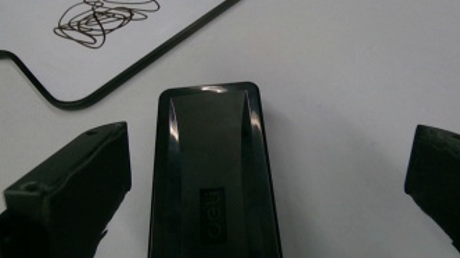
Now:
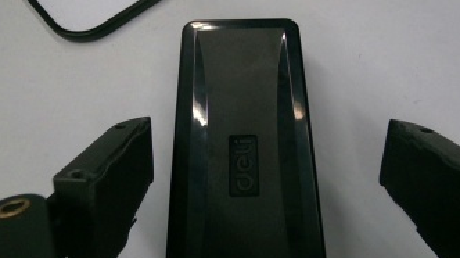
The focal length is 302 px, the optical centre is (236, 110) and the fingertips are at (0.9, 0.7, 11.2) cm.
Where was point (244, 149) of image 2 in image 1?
[213, 201]
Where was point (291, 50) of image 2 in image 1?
[252, 109]
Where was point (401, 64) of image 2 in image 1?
[357, 111]
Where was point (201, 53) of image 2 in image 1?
[175, 116]
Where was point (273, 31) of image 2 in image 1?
[237, 93]
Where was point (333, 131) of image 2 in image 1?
[298, 176]
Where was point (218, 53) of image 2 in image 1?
[189, 115]
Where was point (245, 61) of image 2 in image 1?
[213, 122]
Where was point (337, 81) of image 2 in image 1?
[301, 130]
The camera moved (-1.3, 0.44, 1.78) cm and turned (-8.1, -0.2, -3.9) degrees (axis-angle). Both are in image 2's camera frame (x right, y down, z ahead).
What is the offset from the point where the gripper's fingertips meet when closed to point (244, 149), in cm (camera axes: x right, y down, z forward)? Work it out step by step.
Match in image 1: (213, 201)
Lens distortion: small
With the camera's turn undone = (213, 201) rotated by (8.1, 0.2, 3.9) degrees = (210, 154)
Parallax in x = 210 - 244 = -34 px
Pixels from centre = 210 - 236 = -26 px
Depth = (focal length * move right - pixels from centre * move ahead) / parallax = (302 * (-1.3) - (-26) * 1.78) / (-34) = (-392.6 - (-46.28)) / (-34) = -346.32 / (-34) = 10.2 cm
Right of the camera = (x - centre x) * depth / focal length = (244 - 236) * 10.2 / 302 = 0.3 cm
Down from the camera = (y - centre y) * depth / focal length = (149 - 110) * 10.2 / 302 = 1.3 cm
Offset = (right, down, depth) - fingertips = (0.3, 1.3, 10.2) - (0.9, 0.7, 11.2) = (-0.6, 0.6, -1.0) cm
Between the fingers? yes
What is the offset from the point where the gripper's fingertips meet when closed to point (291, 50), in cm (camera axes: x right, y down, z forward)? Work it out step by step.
Match in image 1: (252, 109)
Lens distortion: small
With the camera's turn undone = (252, 109) rotated by (8.1, 0.2, 3.9) degrees = (255, 67)
Parallax in x = 255 - 291 = -36 px
Pixels from centre = 255 - 236 = 19 px
Depth = (focal length * move right - pixels from centre * move ahead) / parallax = (302 * (-1.3) - 19 * 1.78) / (-36) = (-392.6 - 33.82) / (-36) = -426.42 / (-36) = 11.8 cm
Right of the camera = (x - centre x) * depth / focal length = (291 - 236) * 11.8 / 302 = 2.1 cm
Down from the camera = (y - centre y) * depth / focal length = (50 - 110) * 11.8 / 302 = -2.3 cm
Offset = (right, down, depth) - fingertips = (2.1, -2.3, 11.8) - (0.9, 0.7, 11.2) = (1.2, -3.0, 0.6) cm
Between the fingers? no
